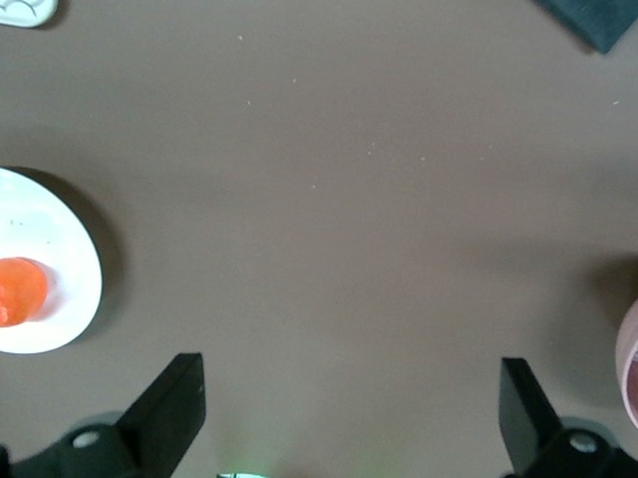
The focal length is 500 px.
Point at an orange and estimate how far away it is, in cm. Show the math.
Location: (5, 292)
Edge pixels: (10, 259), (10, 326)
Span in the image = 326 - 259 = 67 px
True span ≈ 7.3 cm
Depth = focal length × true span / span in the image = 500 × 7.3 / 67 = 54.5 cm
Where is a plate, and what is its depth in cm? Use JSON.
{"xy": [61, 263], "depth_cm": 57.0}
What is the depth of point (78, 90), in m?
0.513
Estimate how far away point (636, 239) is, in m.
0.533
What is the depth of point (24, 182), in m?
0.516
